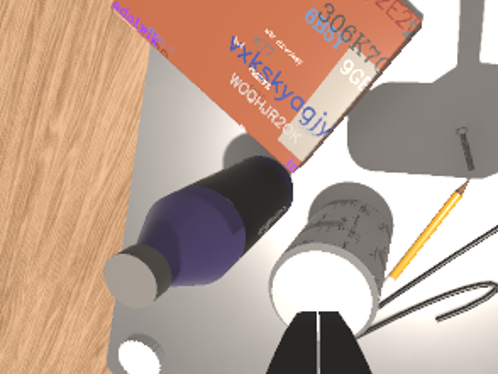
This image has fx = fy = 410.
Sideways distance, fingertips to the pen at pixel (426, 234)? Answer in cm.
9.0 cm to the right
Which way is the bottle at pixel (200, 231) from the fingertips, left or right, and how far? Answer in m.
0.065 m to the left
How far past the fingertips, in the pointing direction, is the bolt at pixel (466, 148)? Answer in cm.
About 16.1 cm
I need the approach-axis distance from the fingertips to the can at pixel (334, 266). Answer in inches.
About 3.2 in
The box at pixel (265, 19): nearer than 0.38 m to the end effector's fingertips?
Yep
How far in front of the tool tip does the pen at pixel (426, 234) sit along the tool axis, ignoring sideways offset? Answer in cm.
About 16.6 cm
